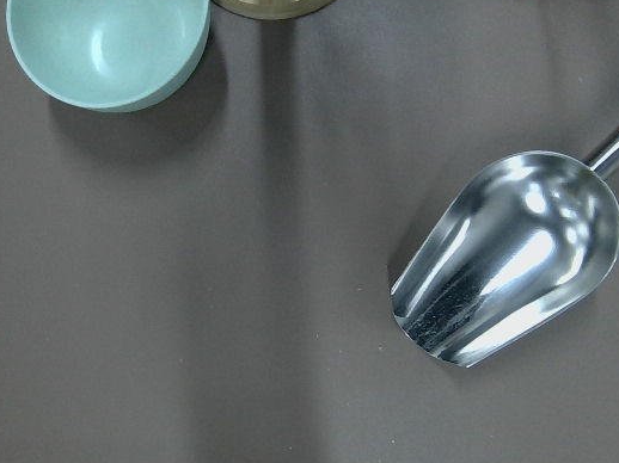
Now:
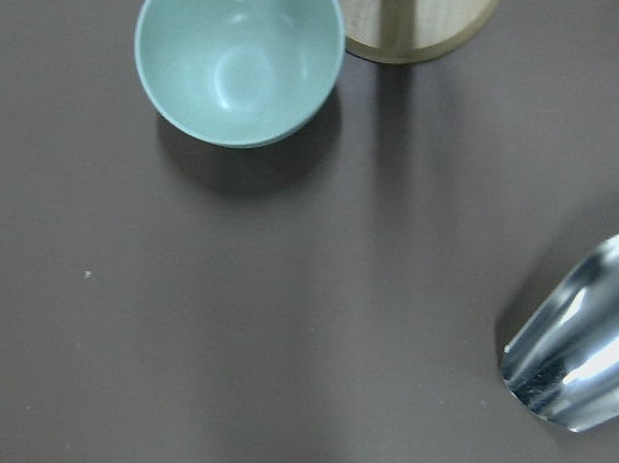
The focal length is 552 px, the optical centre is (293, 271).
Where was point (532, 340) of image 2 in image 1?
[418, 278]
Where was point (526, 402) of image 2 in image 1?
[421, 344]
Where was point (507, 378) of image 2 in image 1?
[399, 320]
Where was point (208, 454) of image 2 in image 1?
[117, 419]
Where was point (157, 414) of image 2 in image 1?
[65, 384]
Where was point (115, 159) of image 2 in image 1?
[11, 135]
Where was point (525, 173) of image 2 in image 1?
[409, 116]
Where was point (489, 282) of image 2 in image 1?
[380, 227]
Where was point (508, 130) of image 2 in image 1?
[390, 75]
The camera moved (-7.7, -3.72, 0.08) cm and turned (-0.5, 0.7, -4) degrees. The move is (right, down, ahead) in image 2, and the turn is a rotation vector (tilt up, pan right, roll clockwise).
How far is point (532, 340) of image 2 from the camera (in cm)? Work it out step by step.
Match in image 1: (418, 278)
Lens distortion: small
With the camera's turn undone = (418, 278) rotated by (0.5, -0.7, 4) degrees = (410, 282)
Shift in x = 410 - 532 = -122 px
Pixels from centre = 410 - 293 = 117 px
Depth = (focal length · move right - pixels from centre · move ahead) / shift = (552 · (-7.7) - 117 · 0.08) / (-122) = (-4250.4 - 9.36) / (-122) = -4259.76 / (-122) = 34.9 cm
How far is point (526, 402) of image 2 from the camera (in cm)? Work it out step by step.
Match in image 1: (421, 344)
Lens distortion: small
With the camera's turn undone = (421, 344) rotated by (0.5, -0.7, 4) degrees = (409, 347)
Shift in x = 409 - 526 = -117 px
Pixels from centre = 409 - 293 = 116 px
Depth = (focal length · move right - pixels from centre · move ahead) / shift = (552 · (-7.7) - 116 · 0.08) / (-117) = (-4250.4 - 9.28) / (-117) = -4259.68 / (-117) = 36.4 cm
